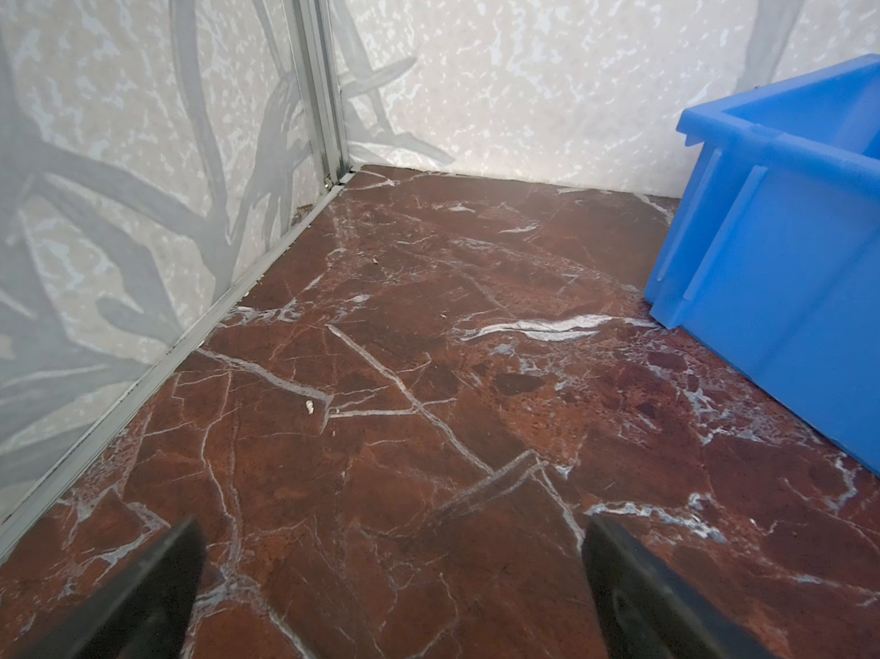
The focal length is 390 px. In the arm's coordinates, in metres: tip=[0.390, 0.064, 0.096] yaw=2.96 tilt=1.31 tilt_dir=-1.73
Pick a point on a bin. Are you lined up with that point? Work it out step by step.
Bin: at (805, 268)
Where the gripper would land if lowered vertically: (407, 639)
Gap right in the image ~ 0.185 m
Gap up in the image ~ 0.108 m
Image right, in the arm's axes = (cos(yaw), sin(yaw)) = (cos(2.96), sin(2.96)) = (-0.984, 0.181)
Image up, in the arm's axes = (-sin(yaw), cos(yaw)) = (-0.181, -0.984)
Move = gap right * image right + gap up * image up = 0.185 * (-0.984, 0.181) + 0.108 * (-0.181, -0.984) = (-0.202, -0.073) m
Target = tip + move = (0.390, 0.064) + (-0.202, -0.073) = (0.188, -0.009) m
Distance to move = sqrt((-0.202)**2 + (-0.073)**2) = 0.215 m
Lined up (within 0.02 m)? 0.215 >= 0.02, so no
